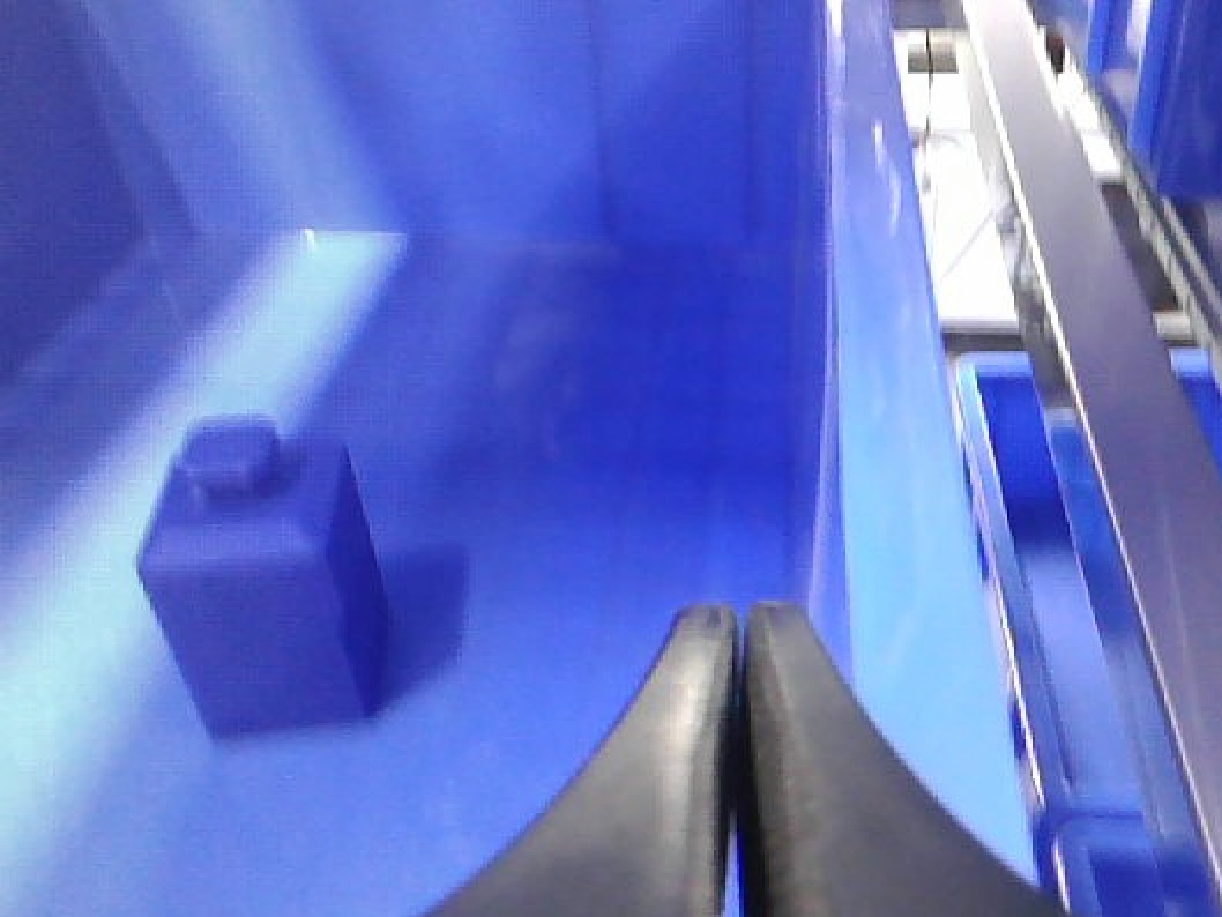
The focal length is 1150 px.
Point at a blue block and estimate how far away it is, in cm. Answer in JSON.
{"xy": [259, 571], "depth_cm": 28.5}
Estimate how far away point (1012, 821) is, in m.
0.130
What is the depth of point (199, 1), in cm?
48.1
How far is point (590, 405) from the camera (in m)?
0.445
